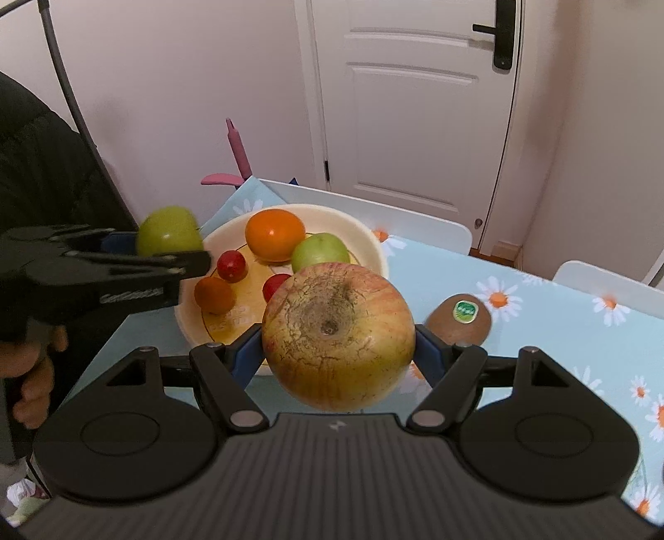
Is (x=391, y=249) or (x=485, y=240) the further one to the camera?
(x=485, y=240)

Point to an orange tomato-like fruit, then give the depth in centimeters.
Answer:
(275, 235), 28.9 centimeters

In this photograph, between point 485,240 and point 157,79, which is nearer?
point 157,79

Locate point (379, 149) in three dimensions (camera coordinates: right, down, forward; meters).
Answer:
(0.180, -0.439, 1.232)

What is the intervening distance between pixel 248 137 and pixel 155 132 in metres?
0.38

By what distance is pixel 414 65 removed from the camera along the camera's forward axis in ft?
3.02

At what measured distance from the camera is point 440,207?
1.29 m

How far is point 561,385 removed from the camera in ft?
0.20

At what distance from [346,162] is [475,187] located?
1.897 ft

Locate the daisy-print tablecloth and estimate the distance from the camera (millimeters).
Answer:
(560, 332), 233 millimeters

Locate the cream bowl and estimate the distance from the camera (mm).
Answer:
[376, 249], 285 mm

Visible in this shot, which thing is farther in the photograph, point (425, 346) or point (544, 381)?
point (425, 346)

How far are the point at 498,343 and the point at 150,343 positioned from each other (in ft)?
1.08

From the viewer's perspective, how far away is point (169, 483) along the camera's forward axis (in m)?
0.03

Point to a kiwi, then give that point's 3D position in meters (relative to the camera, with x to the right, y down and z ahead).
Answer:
(459, 320), at (0.095, 0.051, 0.222)

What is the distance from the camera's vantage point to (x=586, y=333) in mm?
225

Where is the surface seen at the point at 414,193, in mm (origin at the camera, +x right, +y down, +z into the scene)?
(343, -266, 1307)

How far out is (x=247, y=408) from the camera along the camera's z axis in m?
0.06

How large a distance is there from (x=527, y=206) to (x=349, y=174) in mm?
801

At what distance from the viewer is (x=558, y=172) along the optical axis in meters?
0.81

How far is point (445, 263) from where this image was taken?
30.6cm

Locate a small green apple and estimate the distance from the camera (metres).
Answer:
(320, 251), 0.261 metres
